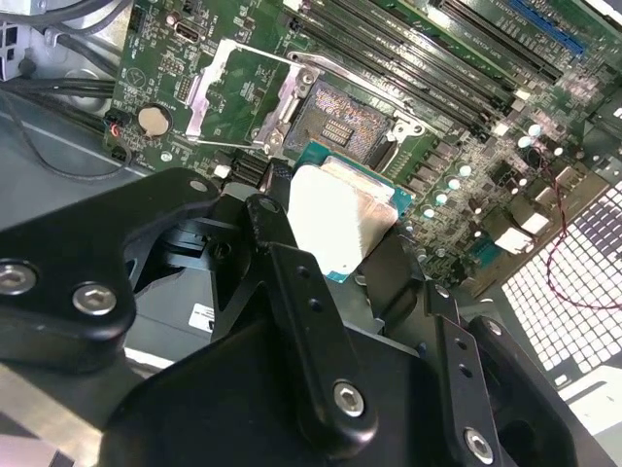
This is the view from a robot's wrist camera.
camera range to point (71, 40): 0.247 metres
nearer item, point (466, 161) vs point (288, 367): Point (288, 367)
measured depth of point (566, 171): 0.260 metres
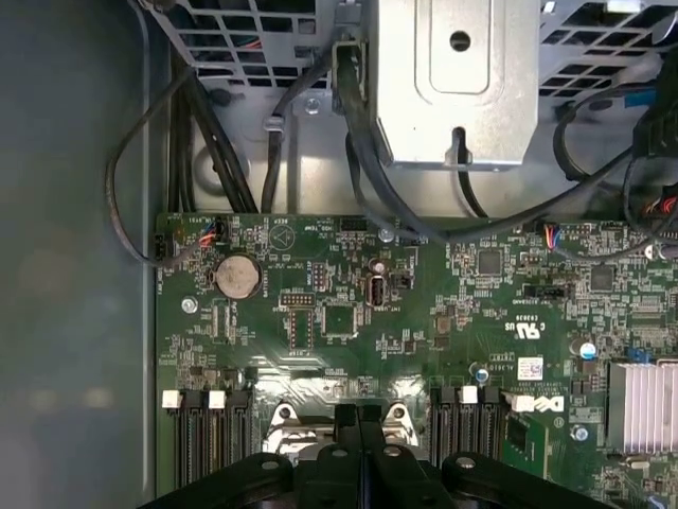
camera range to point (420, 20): 0.121 metres
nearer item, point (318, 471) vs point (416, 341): Point (318, 471)
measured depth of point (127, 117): 0.173 metres
